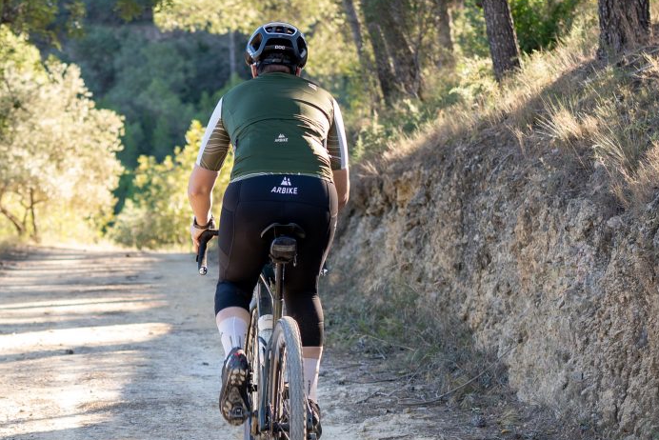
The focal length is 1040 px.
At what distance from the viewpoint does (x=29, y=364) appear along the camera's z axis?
9184 millimetres

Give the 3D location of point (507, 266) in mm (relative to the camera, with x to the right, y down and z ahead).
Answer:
(1317, 347, 7892)

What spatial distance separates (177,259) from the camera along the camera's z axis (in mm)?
23741

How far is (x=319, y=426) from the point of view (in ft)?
15.7

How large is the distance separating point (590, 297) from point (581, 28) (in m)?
6.12

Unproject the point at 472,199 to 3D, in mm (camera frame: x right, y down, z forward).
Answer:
(1203, -170, 8943)

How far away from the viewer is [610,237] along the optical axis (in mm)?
6432

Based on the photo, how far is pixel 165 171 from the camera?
178ft

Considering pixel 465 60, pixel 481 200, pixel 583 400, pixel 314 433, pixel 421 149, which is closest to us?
pixel 314 433

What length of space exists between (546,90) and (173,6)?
16.0 meters

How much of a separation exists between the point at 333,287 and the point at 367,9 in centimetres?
583

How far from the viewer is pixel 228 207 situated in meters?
5.14

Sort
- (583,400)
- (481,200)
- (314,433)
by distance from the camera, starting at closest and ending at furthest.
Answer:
(314,433)
(583,400)
(481,200)

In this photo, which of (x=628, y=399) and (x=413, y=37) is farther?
(x=413, y=37)

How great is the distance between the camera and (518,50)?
1244 centimetres

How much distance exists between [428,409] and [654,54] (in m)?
3.47

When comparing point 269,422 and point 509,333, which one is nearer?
point 269,422

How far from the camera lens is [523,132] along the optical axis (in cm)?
858

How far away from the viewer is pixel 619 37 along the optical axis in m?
9.63

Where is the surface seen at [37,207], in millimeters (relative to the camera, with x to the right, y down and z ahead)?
(-11937, -539, 42086)

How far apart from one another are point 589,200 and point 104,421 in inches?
140

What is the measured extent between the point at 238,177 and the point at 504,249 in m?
3.44

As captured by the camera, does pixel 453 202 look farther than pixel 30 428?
Yes
